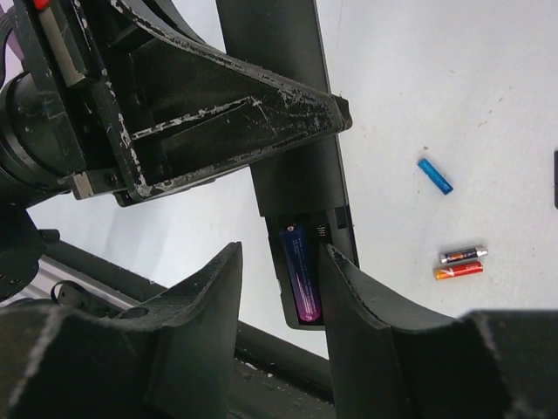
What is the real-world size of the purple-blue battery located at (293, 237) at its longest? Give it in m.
roughly 0.043 m
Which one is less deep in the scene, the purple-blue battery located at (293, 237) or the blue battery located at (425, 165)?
the purple-blue battery
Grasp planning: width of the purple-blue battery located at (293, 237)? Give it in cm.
roughly 1.1 cm
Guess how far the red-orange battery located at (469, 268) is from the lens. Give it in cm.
roughly 32.5 cm
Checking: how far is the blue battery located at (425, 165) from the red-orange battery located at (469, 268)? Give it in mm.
roughly 110 mm
